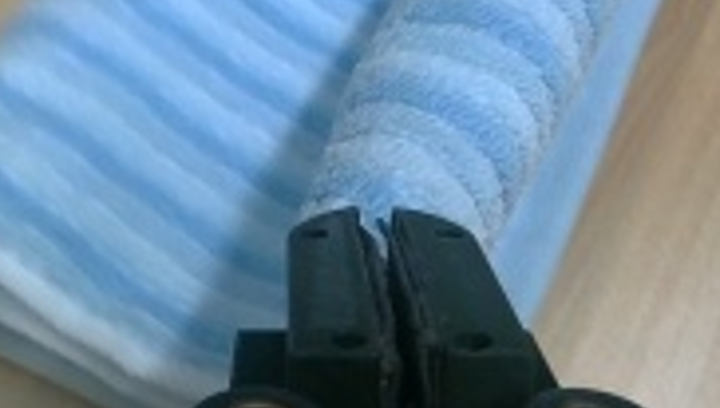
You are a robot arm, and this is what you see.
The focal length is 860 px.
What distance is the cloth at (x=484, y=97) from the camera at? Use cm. 15.9 centimeters.
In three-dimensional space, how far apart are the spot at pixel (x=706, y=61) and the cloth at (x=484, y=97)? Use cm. The distance is about 9.5 centimeters.
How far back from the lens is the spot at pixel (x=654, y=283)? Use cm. Close to 19.2 centimeters.
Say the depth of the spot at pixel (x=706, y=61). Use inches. The depth is 8.9 inches.
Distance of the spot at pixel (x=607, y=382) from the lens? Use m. The camera is 0.178 meters from the spot at pixel (x=607, y=382).
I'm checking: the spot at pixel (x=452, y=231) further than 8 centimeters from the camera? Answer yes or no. yes
